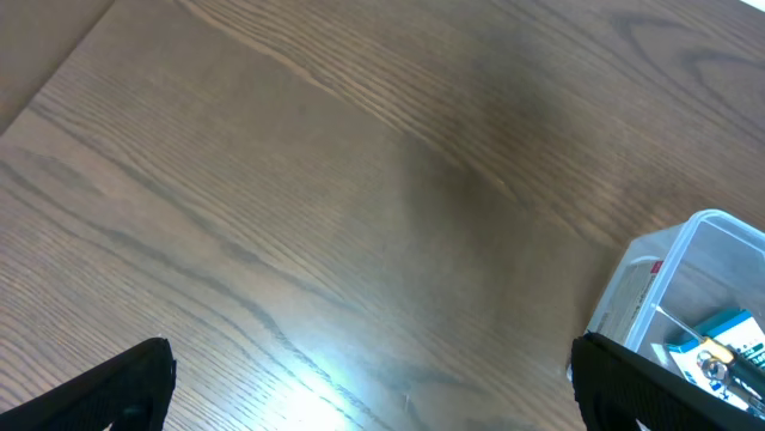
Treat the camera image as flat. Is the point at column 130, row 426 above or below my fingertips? below
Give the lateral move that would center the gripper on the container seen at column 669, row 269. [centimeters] 22.2cm right
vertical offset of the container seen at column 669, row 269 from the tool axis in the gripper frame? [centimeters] 9.7cm down
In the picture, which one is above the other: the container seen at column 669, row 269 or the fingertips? the container seen at column 669, row 269
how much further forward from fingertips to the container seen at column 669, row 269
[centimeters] about 18.0cm
